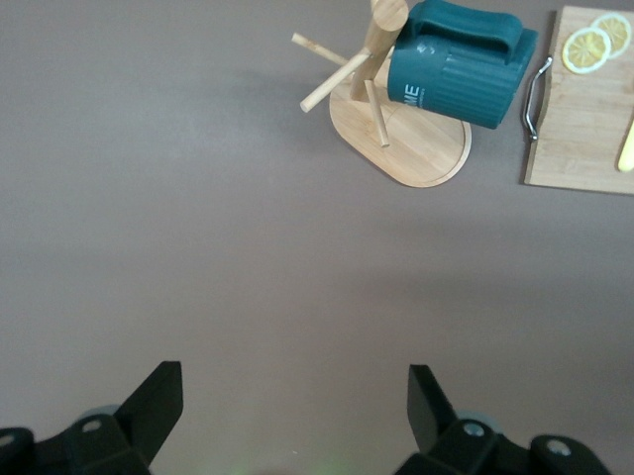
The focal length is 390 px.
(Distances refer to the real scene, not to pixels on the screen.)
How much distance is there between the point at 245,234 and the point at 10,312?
0.41m

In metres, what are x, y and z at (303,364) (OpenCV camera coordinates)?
(-0.027, 0.202, 0.630)

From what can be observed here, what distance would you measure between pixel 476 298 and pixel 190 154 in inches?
19.42

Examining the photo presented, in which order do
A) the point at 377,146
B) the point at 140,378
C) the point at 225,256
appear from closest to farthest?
the point at 377,146, the point at 225,256, the point at 140,378

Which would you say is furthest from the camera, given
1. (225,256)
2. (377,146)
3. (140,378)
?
(140,378)

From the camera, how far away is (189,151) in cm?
56.8

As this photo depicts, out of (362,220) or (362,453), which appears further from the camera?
(362,453)

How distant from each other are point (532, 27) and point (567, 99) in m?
0.11

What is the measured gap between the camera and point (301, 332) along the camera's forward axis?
2.032 feet

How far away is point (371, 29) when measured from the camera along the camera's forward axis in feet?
0.94

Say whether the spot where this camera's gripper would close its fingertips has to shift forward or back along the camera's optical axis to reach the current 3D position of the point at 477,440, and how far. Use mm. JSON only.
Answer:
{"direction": "back", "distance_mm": 64}

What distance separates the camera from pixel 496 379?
0.63 meters

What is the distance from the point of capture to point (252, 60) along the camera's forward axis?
0.54m

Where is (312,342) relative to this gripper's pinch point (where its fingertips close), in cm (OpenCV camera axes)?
(-0.2, 10.2, 45.8)

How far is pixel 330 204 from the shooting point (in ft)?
1.91

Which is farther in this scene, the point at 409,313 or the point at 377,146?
the point at 409,313

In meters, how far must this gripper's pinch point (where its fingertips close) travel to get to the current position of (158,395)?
0.06

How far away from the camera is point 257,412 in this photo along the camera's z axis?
2.122 ft

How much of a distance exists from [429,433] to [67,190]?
637 millimetres

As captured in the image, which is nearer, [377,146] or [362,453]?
[377,146]

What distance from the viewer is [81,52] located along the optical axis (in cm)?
54.4

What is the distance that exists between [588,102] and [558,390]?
0.46m

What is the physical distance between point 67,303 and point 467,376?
0.66 m

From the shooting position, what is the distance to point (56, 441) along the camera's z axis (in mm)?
106

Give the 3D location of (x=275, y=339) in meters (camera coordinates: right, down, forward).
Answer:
(-0.072, 0.159, 0.622)

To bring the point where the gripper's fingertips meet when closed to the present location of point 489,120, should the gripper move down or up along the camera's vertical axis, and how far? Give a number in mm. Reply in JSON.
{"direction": "up", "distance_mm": 159}

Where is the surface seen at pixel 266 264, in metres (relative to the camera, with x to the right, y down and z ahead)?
(-0.083, 0.036, 0.599)
